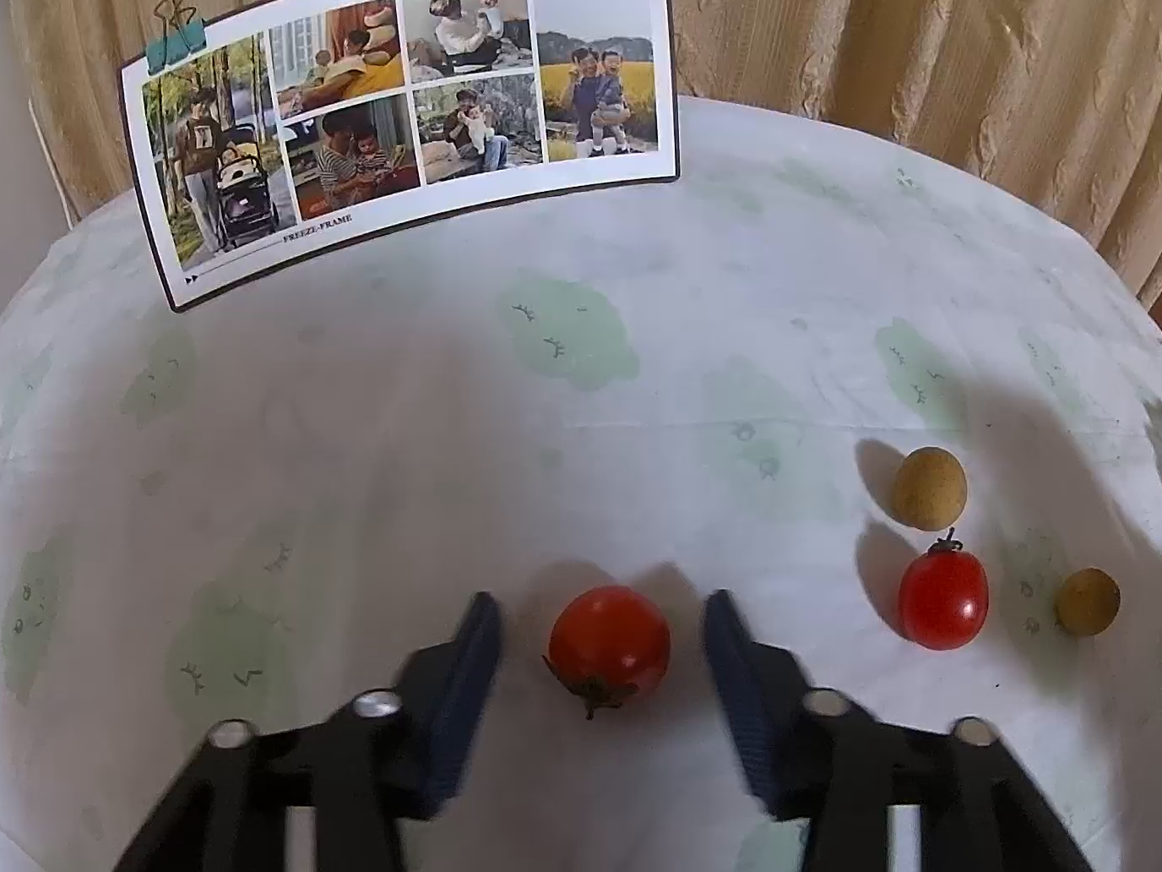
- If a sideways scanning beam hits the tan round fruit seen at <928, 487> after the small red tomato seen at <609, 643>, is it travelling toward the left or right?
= right
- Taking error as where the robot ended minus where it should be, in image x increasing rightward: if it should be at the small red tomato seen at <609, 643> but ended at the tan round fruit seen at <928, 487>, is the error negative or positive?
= positive
